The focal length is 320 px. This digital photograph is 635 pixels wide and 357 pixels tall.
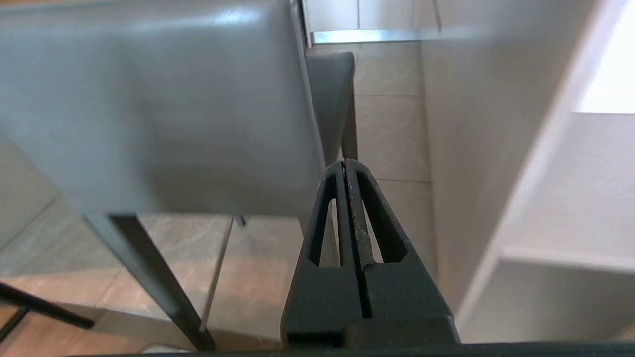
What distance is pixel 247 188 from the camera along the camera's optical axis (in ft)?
1.18

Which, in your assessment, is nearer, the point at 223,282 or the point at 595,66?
the point at 595,66

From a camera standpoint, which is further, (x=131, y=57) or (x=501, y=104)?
(x=501, y=104)

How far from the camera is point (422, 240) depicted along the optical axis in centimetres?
94.4

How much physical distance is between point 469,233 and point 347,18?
175.9 cm

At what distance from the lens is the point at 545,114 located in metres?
0.26

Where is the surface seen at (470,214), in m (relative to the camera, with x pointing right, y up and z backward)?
(0.233, -0.051, -0.487)

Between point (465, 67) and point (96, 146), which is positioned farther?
point (465, 67)

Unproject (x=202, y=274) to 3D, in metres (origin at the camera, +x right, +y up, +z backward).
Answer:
(-0.351, -0.282, -0.954)

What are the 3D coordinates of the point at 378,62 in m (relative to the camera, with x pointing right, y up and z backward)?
(0.334, 0.663, -1.768)

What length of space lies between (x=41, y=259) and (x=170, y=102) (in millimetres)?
1172

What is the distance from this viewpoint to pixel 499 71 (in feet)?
1.23

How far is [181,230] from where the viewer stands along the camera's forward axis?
1.08m

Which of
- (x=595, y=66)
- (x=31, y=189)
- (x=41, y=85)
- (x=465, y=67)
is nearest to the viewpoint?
(x=595, y=66)

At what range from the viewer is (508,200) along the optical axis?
326mm

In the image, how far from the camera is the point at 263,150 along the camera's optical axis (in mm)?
314

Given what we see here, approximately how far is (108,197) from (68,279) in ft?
2.77

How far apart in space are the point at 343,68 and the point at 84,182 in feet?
1.40

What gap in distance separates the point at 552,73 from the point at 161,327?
98.3 centimetres

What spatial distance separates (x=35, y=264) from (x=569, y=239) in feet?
4.71

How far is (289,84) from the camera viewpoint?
0.26m

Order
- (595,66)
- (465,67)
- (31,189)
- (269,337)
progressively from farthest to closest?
1. (31,189)
2. (269,337)
3. (465,67)
4. (595,66)

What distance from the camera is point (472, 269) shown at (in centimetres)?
45.5
